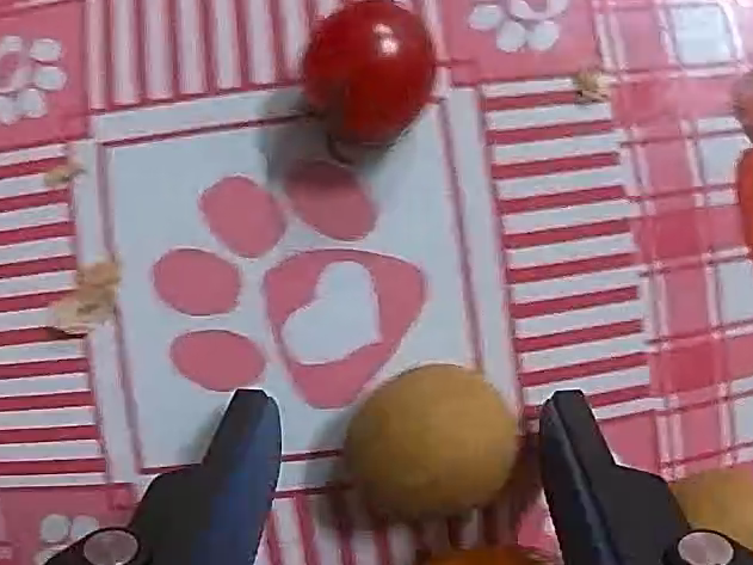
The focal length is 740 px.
Q: To bring the tan round fruit near (432, 443) over to the cherry tomato near (369, 72), does the robot need to move it down or up in the image?
Options: up | down
A: up
Q: Considering the gripper fingers open to 1.3 cm, is the cherry tomato near (369, 72) too wide to fit between them?
Options: Yes | No
A: Yes
Q: width of the tan round fruit near (432, 443) more than 4.8 cm?
Options: No | Yes
A: No
